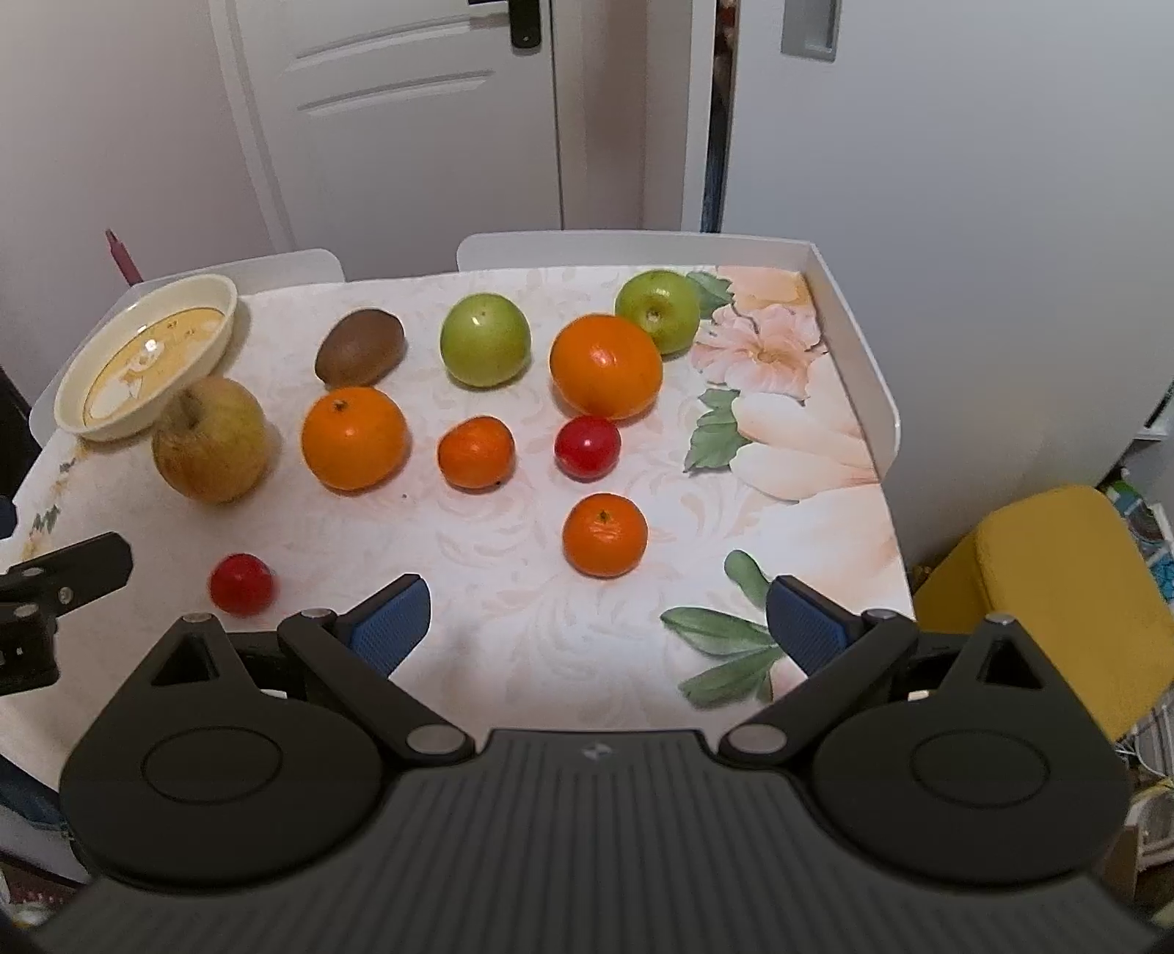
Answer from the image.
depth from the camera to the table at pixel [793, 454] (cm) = 28.5
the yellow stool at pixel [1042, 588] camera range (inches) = 20.9
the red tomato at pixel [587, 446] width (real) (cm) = 3.3
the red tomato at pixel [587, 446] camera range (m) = 0.265
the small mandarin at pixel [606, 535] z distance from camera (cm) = 22.7
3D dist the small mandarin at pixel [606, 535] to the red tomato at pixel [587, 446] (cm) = 5.4
